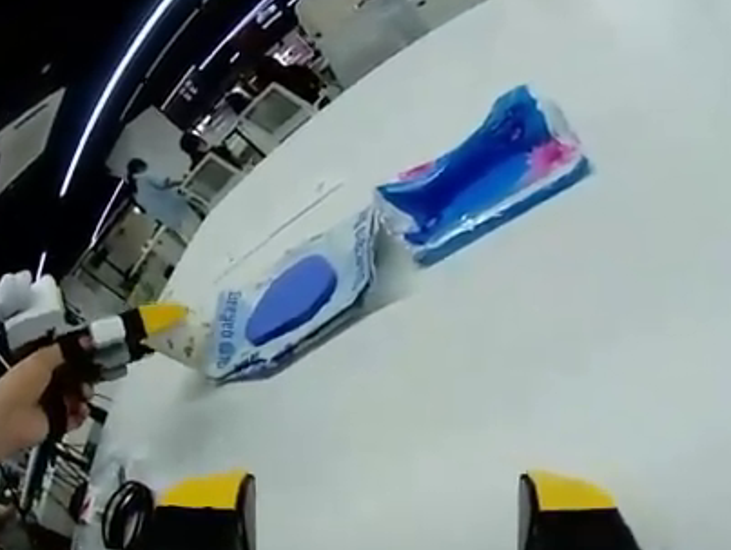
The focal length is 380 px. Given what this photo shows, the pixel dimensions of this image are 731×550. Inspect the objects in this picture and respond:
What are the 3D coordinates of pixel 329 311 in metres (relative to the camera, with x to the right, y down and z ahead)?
(-0.025, 0.025, 0.265)

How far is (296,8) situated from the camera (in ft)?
7.33

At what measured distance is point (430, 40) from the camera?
70.9cm

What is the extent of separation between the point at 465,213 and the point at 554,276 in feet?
0.27

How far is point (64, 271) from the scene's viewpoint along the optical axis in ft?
14.68

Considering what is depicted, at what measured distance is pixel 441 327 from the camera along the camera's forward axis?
0.20 metres

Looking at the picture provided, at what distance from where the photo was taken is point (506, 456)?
129 millimetres

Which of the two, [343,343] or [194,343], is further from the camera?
[194,343]

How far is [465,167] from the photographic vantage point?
24.1cm

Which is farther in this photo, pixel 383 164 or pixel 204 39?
pixel 204 39

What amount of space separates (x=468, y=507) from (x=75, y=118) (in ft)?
17.25

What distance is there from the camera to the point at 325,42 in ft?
4.66

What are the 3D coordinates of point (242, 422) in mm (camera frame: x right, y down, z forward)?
(-99, 115, 276)

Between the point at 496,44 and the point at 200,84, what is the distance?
3.50 meters

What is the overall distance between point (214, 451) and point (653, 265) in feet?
1.08

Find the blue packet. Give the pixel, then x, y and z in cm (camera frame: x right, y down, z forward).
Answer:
[481, 176], at (7.6, -6.6, 24.1)

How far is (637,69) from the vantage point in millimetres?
211

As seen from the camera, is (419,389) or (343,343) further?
(343,343)
